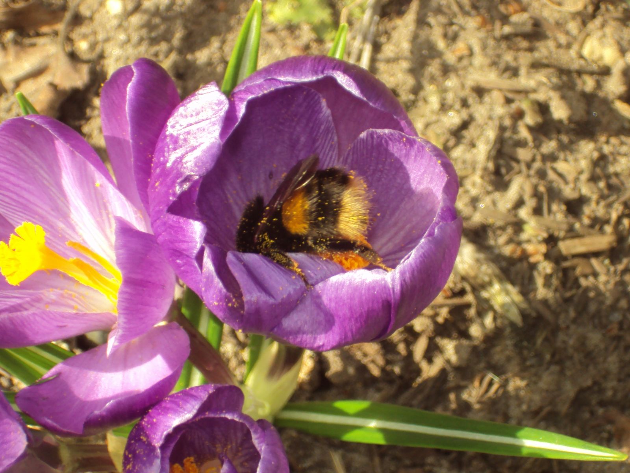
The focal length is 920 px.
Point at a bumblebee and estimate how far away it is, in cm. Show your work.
Pixel: (310, 219)
Opposite edges: (239, 223), (368, 216)
Span in the image = √((368 − 239)² + (223 − 216)²) = 129 px
Real span ≈ 2.1 cm
Depth = focal length × real span / span in the image = 920 × 2.1 / 129 = 15.0 cm
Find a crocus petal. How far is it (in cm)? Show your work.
Pixel: (181, 175)
Opposite edges: (178, 274), (198, 90)
Span in the image = √((198 − 178)² + (274 − 90)²) = 185 px
Real span ≈ 2.6 cm
Depth = focal length × real span / span in the image = 920 × 2.6 / 185 = 12.9 cm
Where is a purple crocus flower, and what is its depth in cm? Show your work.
Pixel: (257, 165)
Opposite edges: (163, 132), (449, 274)
Span in the image = √((449 − 163)² + (274 − 132)²) = 319 px
Real span ≈ 4.7 cm
Depth = focal length × real span / span in the image = 920 × 4.7 / 319 = 13.6 cm
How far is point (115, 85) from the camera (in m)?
0.141
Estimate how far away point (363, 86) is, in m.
0.138
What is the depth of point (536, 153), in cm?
20.8
